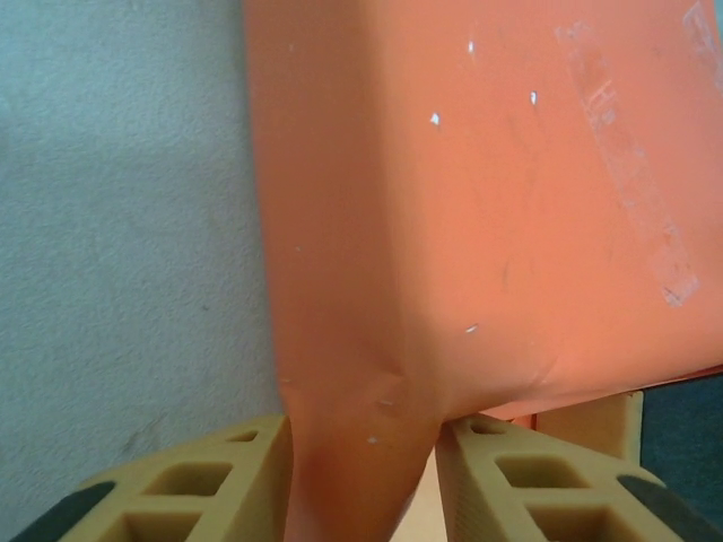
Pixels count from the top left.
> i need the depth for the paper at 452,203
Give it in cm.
7.5 cm
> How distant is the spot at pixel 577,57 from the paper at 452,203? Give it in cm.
5.5 cm
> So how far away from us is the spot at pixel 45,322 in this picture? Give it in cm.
10.0 cm
